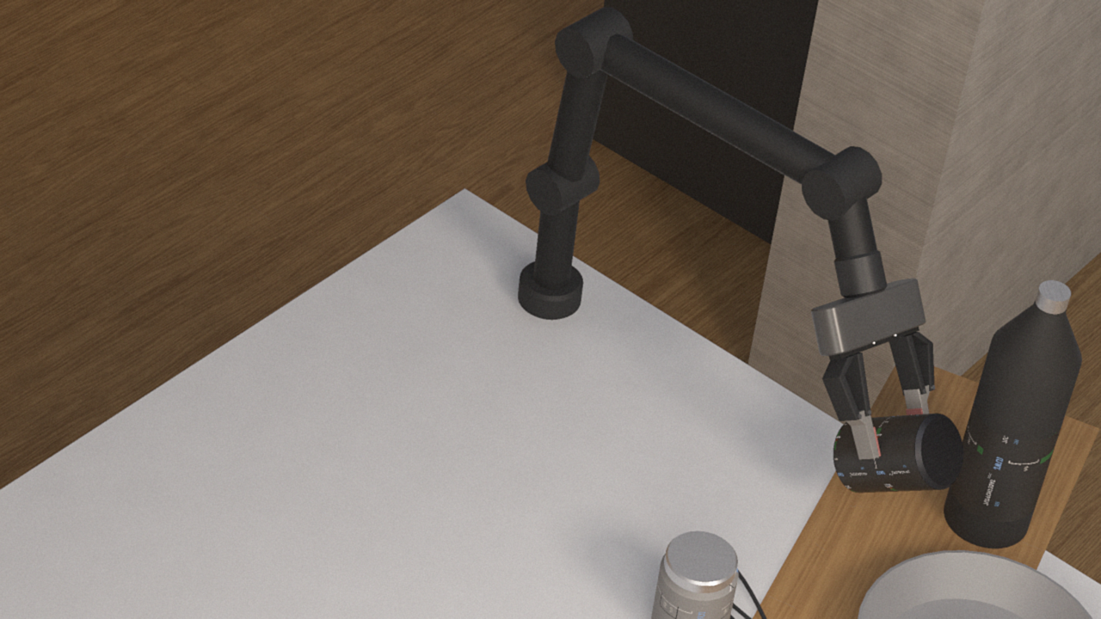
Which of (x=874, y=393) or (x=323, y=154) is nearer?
(x=874, y=393)

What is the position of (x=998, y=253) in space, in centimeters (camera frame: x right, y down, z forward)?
(71.0, -8.9, 375.4)

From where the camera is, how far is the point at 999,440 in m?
2.30

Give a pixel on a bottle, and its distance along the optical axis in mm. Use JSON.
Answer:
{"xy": [1015, 422], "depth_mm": 2280}

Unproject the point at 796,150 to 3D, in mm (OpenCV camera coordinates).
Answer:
(239, -155, 2294)

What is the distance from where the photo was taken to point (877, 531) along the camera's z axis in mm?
2401

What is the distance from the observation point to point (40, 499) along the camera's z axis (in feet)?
7.67

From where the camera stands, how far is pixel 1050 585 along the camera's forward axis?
2.31 m

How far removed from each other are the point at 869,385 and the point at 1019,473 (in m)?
1.37

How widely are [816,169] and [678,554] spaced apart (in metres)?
0.39

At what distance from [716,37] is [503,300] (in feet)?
4.83

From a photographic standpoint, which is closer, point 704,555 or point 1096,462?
point 704,555

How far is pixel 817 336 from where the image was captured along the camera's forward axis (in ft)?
7.44

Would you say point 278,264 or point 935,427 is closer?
point 935,427

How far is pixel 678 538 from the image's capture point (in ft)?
7.33

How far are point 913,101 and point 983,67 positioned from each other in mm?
113

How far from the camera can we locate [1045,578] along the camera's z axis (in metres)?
2.31

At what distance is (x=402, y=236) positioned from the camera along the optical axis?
268.3 cm
